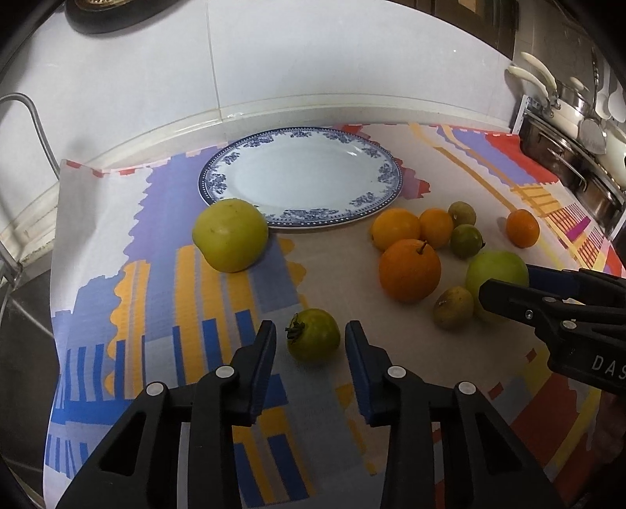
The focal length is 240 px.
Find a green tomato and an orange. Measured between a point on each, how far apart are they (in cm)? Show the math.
Green tomato: at (313, 336), depth ≈ 11.2 cm
Orange: at (409, 267), depth ≈ 12.8 cm
Difference across the image ≈ 6.4 cm
Depth difference = 12.8 - 11.2 = 1.6 cm
Straight-line distance = sqrt(difference across the image^2 + depth difference^2) = sqrt(6.4^2 + 1.6^2) = 6.6 cm
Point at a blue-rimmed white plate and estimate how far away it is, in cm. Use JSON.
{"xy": [305, 177], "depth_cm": 23.7}
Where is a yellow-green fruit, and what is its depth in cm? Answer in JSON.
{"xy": [229, 232], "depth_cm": 13.7}
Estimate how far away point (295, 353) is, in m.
0.115
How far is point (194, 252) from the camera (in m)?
0.178
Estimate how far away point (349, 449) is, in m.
0.095
